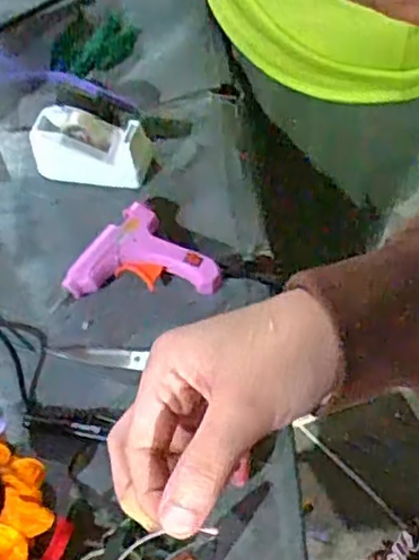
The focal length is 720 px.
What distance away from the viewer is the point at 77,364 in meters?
0.582

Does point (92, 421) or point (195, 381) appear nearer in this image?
point (195, 381)

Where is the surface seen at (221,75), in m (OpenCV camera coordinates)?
(0.012, -0.200, 0.727)

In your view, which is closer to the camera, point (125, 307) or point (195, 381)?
point (195, 381)

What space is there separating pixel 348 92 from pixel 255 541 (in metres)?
0.393

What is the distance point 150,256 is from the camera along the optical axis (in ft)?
1.982

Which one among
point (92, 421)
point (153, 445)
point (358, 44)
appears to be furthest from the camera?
point (358, 44)

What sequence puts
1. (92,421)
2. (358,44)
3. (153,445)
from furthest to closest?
1. (358,44)
2. (92,421)
3. (153,445)

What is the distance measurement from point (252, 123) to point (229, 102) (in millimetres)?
30

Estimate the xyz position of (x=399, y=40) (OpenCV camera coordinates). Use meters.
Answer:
(0.150, -0.188, 0.591)

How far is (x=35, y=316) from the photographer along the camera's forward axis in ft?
1.982

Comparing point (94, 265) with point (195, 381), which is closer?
point (195, 381)

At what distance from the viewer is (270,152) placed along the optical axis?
0.708 meters

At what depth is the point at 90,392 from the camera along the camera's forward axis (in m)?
0.568

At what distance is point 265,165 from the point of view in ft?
2.258

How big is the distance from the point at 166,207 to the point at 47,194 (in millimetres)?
110

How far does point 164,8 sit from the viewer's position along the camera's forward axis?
774 millimetres

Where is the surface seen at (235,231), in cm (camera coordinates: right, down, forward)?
(2.3, -4.2, 63.4)

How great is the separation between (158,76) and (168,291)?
0.814ft

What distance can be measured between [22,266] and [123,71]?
0.237 metres

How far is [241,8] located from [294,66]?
0.071m

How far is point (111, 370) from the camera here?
1.894 feet

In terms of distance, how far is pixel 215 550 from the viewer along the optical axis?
49.8 cm
